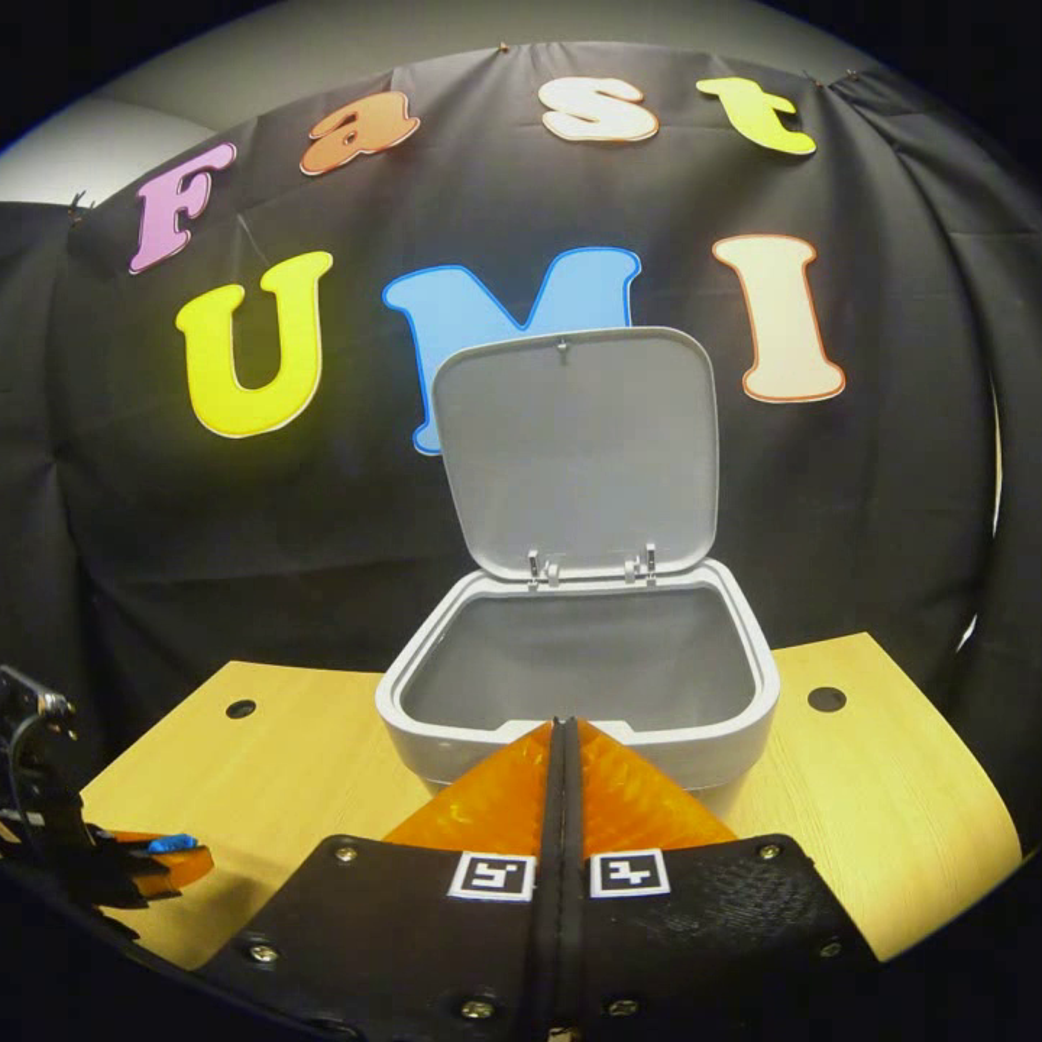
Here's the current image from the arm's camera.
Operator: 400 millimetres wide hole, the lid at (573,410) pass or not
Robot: Yes.
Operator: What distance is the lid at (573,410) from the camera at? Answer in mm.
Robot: 311
